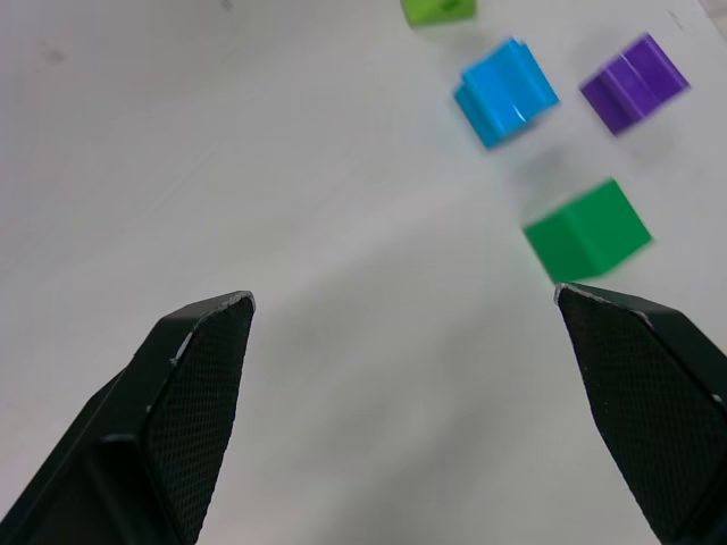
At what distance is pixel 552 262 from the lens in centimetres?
17.6

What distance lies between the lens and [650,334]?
2.73 inches

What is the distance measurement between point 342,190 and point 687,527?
13.5 centimetres

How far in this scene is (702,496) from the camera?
0.198 ft

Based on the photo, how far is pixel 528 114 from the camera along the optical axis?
0.558 feet

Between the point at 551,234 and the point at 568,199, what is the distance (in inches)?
1.17

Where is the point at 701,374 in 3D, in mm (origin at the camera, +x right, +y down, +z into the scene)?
(47, 15, 61)

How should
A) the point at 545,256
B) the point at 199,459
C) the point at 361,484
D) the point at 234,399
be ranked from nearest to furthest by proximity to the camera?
the point at 199,459 < the point at 234,399 < the point at 361,484 < the point at 545,256

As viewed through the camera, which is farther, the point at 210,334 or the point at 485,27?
the point at 485,27

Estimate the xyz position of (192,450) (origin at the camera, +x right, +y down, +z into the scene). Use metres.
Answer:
(-0.026, 0.028, 0.067)

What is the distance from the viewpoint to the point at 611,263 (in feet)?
0.529

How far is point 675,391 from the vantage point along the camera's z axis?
64 millimetres

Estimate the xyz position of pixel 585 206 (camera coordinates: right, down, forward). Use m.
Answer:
(0.083, -0.023, 0.164)

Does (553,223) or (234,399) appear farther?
(553,223)

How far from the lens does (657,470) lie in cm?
6.8

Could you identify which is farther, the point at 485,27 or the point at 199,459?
the point at 485,27

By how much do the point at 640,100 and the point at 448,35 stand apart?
0.087 meters

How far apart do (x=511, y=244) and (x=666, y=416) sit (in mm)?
119

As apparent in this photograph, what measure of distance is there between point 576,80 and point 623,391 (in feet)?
0.585

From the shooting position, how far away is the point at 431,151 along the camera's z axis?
0.180 m

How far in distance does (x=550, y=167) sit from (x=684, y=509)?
15.6cm

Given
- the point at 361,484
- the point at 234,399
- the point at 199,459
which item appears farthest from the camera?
the point at 361,484

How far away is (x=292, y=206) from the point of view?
0.525ft
